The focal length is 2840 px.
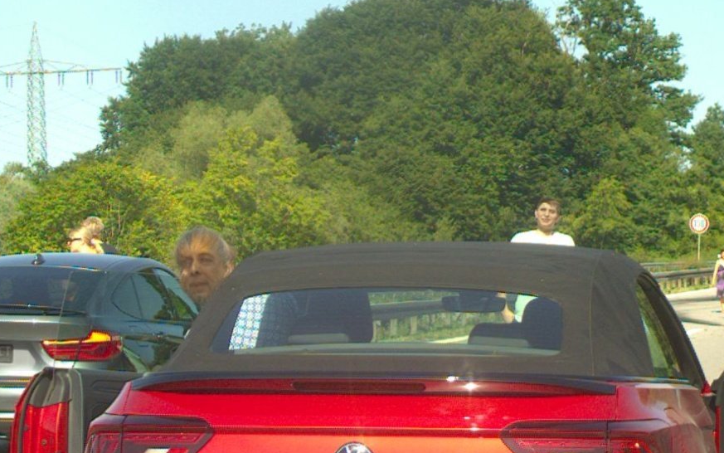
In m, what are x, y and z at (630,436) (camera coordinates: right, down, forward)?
(0.70, 0.54, 7.38)

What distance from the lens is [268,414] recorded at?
7.47 metres

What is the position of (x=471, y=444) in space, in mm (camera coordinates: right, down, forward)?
(280, 554, 7274)

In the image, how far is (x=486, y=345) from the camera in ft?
24.2

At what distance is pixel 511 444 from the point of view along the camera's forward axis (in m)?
7.30

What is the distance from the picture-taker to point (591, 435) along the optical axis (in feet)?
24.0

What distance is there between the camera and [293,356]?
9.34 metres

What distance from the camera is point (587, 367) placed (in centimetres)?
756

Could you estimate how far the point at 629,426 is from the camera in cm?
742

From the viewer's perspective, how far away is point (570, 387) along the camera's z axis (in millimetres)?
7517

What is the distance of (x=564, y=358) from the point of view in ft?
25.3

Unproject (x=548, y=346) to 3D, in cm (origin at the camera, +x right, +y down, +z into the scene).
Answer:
(49, 31, 743)

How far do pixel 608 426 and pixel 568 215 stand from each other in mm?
15431
